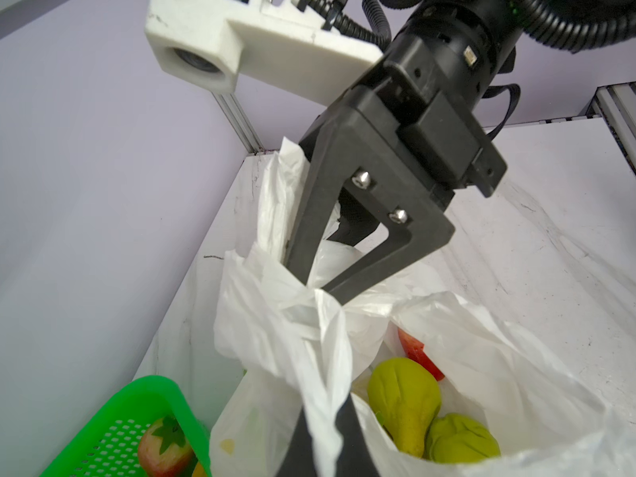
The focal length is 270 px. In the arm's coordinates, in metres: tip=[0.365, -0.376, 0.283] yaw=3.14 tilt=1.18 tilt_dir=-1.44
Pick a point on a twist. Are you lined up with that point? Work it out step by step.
Twist: pixel (314, 318)
Where the gripper would land, going straight down: (328, 390)
Error right in the picture ≈ 0.000 m
Error up in the picture ≈ 0.019 m
Picture right, in the arm's axes = (cos(yaw), sin(yaw)) = (cos(3.14), sin(3.14)) = (-1.000, 0.002)
Picture up, in the arm's axes = (-sin(yaw), cos(yaw)) = (-0.002, -1.000)
Move = error right × picture right + error up × picture up = 0.000 × (-1.000, 0.002) + 0.019 × (-0.002, -1.000) = (0.000, -0.019) m
New position = tip + move = (0.365, -0.376) + (0.000, -0.019) = (0.365, -0.395) m
Distance to move = √(0.000² + (-0.019)²) = 0.019 m
Lined up (within 0.02 m)? 0.019 < 0.02, so yes
